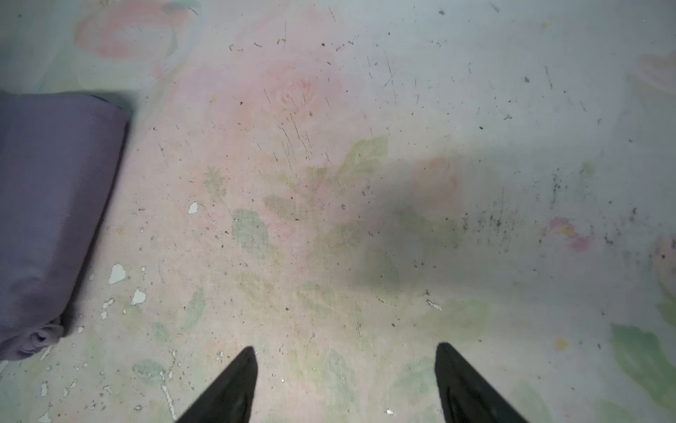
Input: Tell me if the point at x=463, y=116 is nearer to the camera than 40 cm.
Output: Yes.
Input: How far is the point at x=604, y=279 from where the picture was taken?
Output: Approx. 15.9 cm.
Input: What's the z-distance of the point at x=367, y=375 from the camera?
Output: Approx. 17.8 cm.
